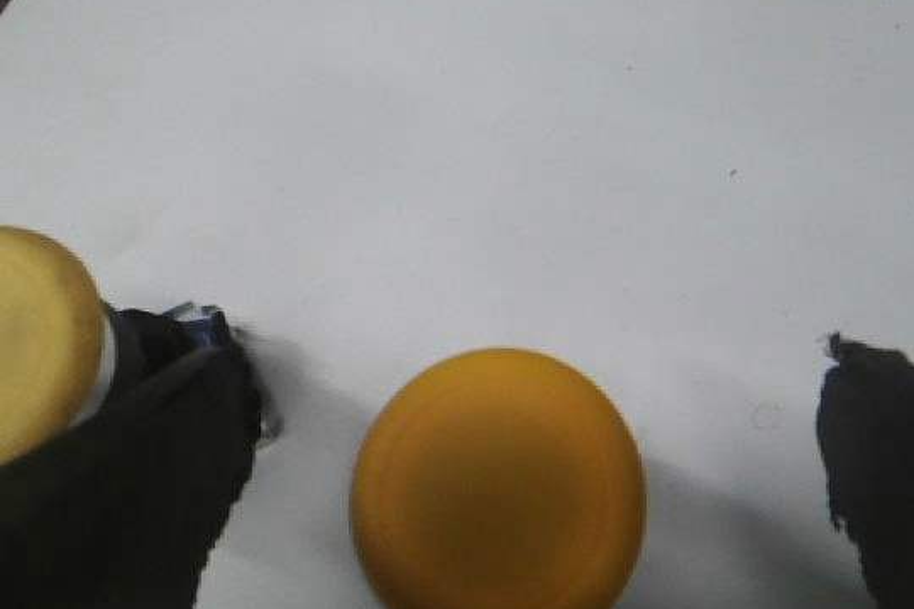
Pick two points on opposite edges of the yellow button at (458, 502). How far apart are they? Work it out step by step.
Real span ≈ 3.8 cm
Endpoints: (352, 502), (645, 502)
Apparent span = 645 - 352 = 293 px
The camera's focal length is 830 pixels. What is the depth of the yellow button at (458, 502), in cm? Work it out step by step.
Depth = focal length · real span / apparent span = 830 · 3.8 / 293 = 10.8 cm
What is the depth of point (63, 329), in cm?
11.5
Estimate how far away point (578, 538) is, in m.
0.103
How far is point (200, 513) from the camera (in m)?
0.089
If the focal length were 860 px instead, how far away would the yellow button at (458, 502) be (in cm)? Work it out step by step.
Depth = focal length · real span / apparent span = 860 · 3.8 / 293 = 11.2 cm
